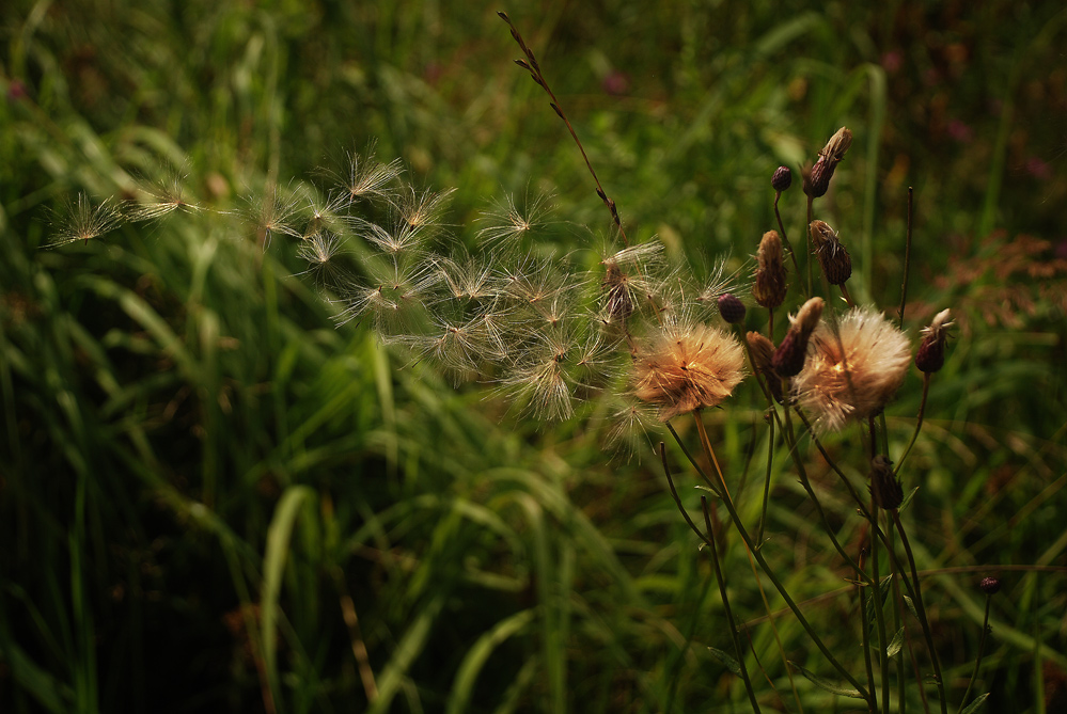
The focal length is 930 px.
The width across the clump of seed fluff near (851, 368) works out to 1.0 in.
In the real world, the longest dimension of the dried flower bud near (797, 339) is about 0.7 in.
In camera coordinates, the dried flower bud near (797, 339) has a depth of 7.5 in.
